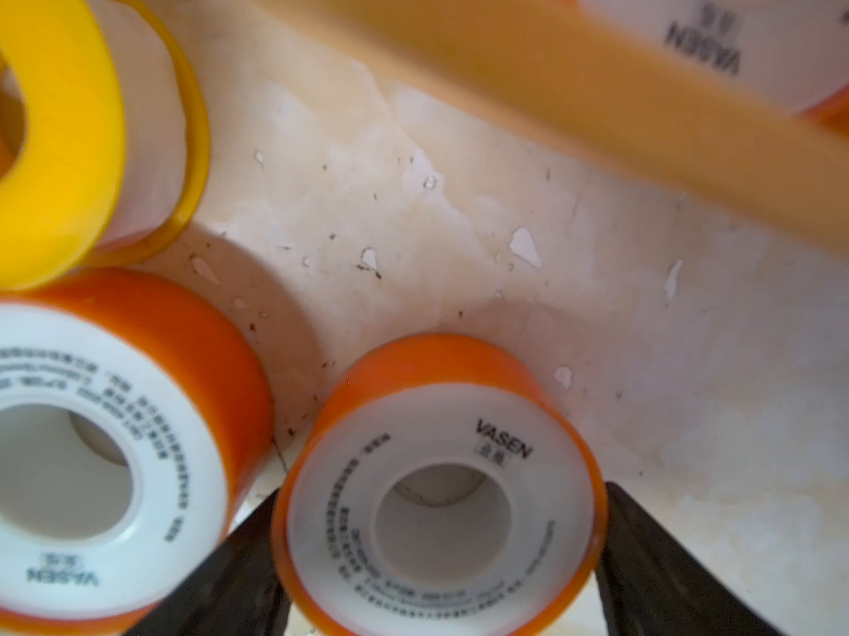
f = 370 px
* **the yellow spool near (22, 214) fingertip range:** 10.3cm.
* **the white-faced orange spool near (69, 537) z distance from camera:** 7.8cm.
* **the white-faced orange spool near (69, 537) lateral position vs fingertips:** Left: 8.1cm.
